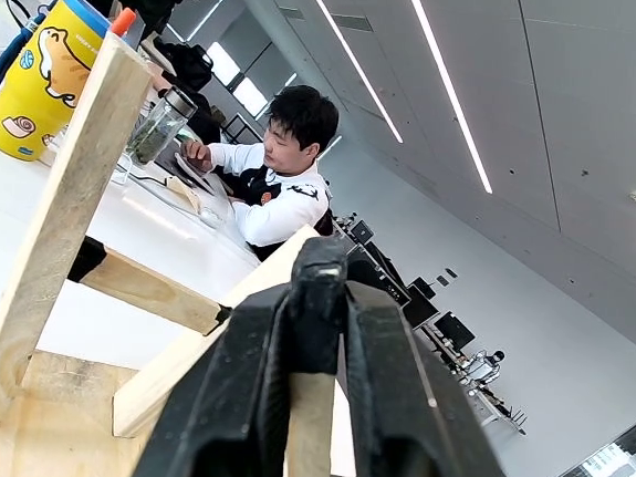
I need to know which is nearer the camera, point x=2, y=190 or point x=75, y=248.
point x=75, y=248
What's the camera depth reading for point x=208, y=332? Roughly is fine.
10in
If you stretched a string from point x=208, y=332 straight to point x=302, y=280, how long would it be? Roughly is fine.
8in
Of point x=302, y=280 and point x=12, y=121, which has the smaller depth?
point x=302, y=280
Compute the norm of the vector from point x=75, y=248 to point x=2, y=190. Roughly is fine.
13in
